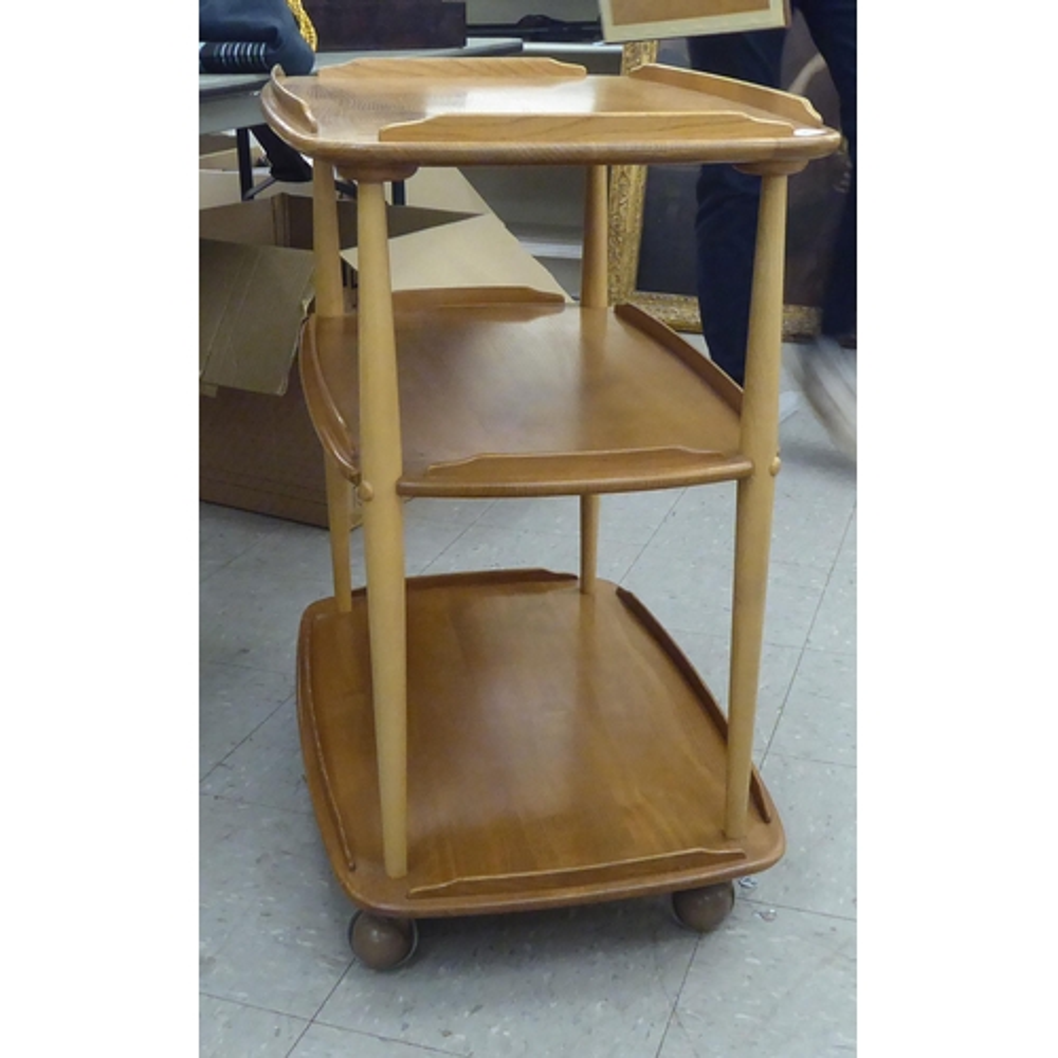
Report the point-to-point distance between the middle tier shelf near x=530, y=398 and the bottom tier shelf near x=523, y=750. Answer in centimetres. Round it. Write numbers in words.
thirty-five centimetres
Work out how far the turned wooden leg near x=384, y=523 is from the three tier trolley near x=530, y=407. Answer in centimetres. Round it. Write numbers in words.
twenty-two centimetres
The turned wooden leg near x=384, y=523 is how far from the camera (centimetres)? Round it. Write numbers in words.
one hundred forty-seven centimetres
